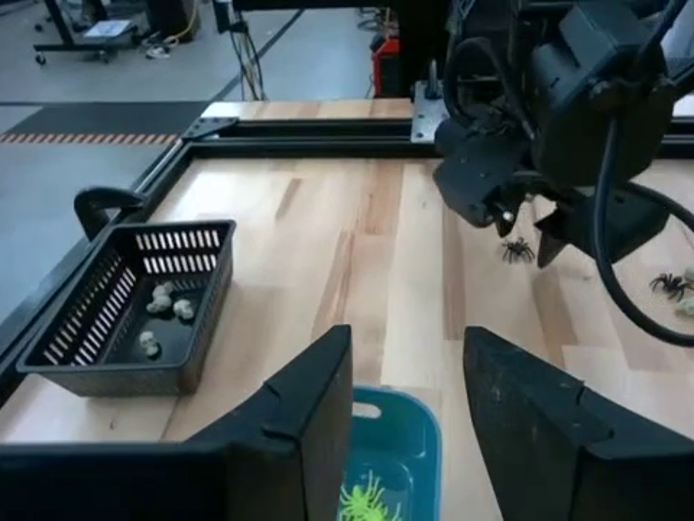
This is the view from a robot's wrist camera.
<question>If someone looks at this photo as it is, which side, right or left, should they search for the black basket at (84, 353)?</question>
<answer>Left</answer>
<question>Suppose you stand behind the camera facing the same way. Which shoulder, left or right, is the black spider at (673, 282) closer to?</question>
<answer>Right</answer>
